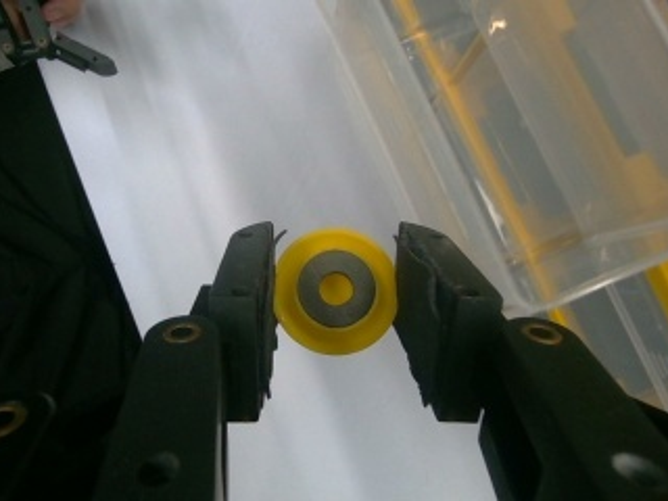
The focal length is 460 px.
the yellow round wheel at column 337, row 291 observed depth - 91 millimeters
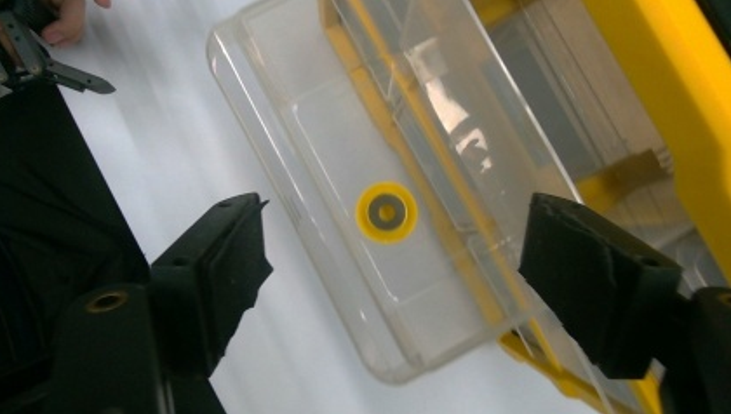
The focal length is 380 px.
the yellow-rimmed washer at column 387, row 213 observed depth - 400 millimeters
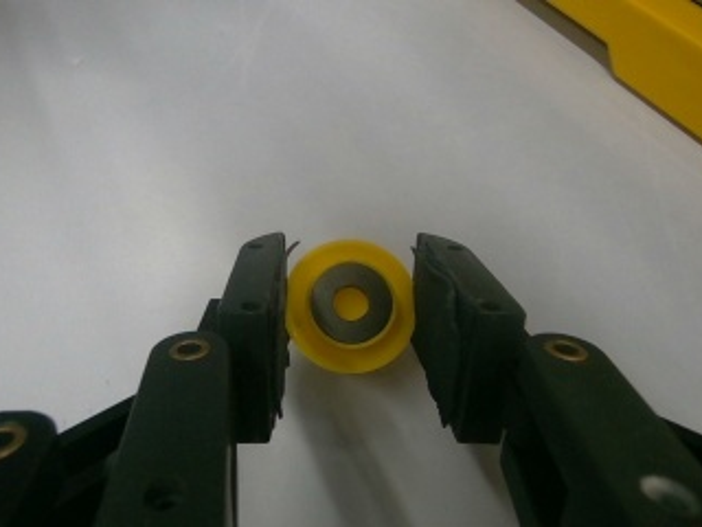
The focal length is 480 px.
point column 589, row 268 observed depth - 138 millimeters
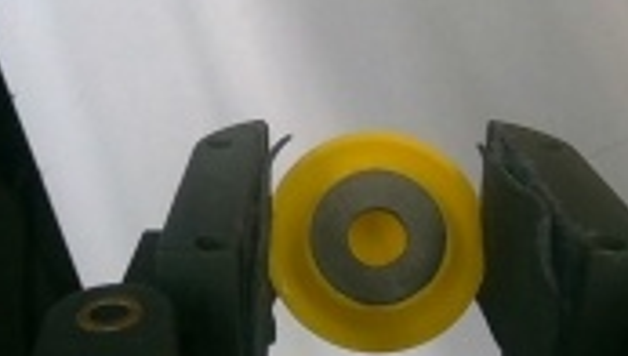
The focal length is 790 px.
the yellow disc at column 368, row 321 observed depth - 88 millimeters
